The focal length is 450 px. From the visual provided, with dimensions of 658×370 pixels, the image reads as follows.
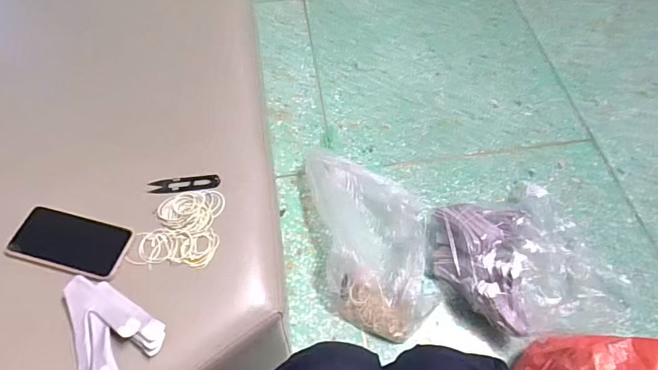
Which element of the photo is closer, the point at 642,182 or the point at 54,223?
the point at 54,223

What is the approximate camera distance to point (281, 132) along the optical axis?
1219 mm

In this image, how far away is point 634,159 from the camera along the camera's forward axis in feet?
4.195

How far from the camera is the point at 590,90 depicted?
1.389m

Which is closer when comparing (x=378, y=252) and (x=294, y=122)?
(x=378, y=252)

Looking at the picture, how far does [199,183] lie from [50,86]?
43.1 centimetres

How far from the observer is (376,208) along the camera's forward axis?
1.036m

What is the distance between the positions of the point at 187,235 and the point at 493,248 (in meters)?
0.623

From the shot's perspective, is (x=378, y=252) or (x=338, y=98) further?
(x=338, y=98)

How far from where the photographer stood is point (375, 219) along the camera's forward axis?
40.64 inches

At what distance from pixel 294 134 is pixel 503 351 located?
72.5 cm

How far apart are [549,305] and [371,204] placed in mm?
413

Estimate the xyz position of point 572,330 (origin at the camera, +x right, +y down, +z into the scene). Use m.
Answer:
(0.508, 0.304, 0.940)

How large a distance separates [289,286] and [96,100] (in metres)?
0.541

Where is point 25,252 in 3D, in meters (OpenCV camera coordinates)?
(-0.404, 0.089, 0.598)

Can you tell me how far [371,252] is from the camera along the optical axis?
3.280 ft

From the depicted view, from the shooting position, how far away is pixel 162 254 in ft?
1.984

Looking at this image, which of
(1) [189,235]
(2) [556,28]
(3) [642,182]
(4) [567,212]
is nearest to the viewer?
(1) [189,235]

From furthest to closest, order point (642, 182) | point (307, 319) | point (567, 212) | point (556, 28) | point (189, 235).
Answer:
point (556, 28)
point (642, 182)
point (567, 212)
point (307, 319)
point (189, 235)

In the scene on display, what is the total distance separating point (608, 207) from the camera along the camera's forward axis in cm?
118.3

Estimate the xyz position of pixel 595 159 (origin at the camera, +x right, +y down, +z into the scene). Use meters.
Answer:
(0.753, -0.073, 1.269)

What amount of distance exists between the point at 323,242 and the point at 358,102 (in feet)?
1.497

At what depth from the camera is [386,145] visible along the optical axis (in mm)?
1218
